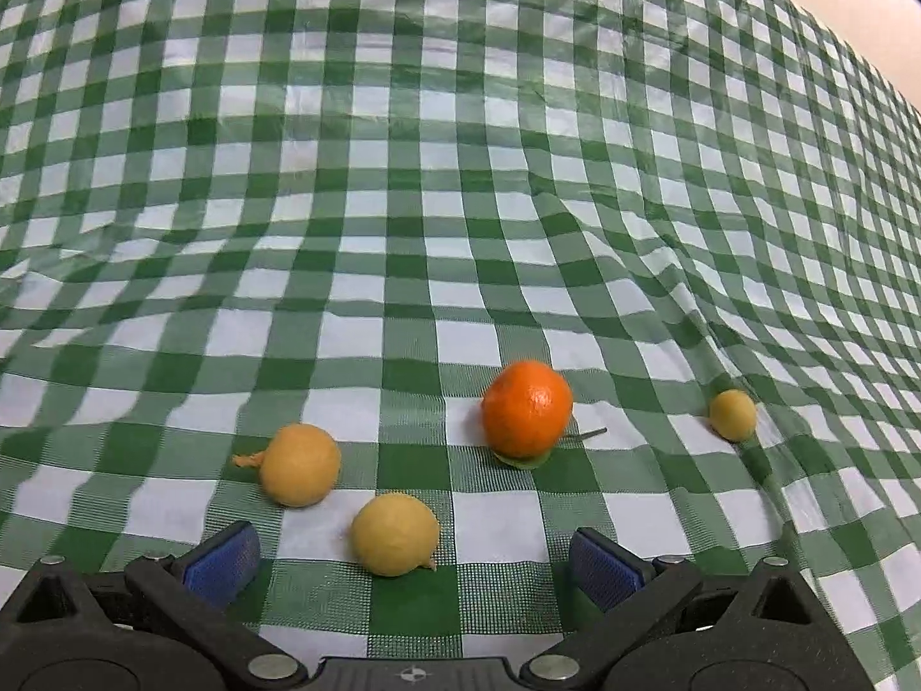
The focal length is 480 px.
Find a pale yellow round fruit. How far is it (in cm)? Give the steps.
Position in the image: (395, 543)
Opposite edges: (349, 543), (439, 525)
Span in pixels = √((439 − 349)² + (543 − 525)²) = 92 px
True span ≈ 2.8 cm
Depth = focal length × true span ÷ span in pixels = 480 × 2.8 ÷ 92 = 14.6 cm
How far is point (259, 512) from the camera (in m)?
0.158
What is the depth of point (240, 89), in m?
0.334
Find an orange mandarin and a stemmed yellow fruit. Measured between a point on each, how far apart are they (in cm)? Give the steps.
Orange mandarin: at (527, 407), depth ≈ 17.3 cm
Stemmed yellow fruit: at (300, 465), depth ≈ 15.3 cm
Difference in the image plane ≈ 8.1 cm
Depth difference = 17.3 − 15.3 = 2.0 cm
Straight-line distance = √(difference in the image plane² + depth difference²) = √(8.1² + 2.0²) = 8.3 cm
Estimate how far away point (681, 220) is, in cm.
37.5
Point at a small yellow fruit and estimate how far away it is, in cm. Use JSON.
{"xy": [733, 415], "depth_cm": 20.4}
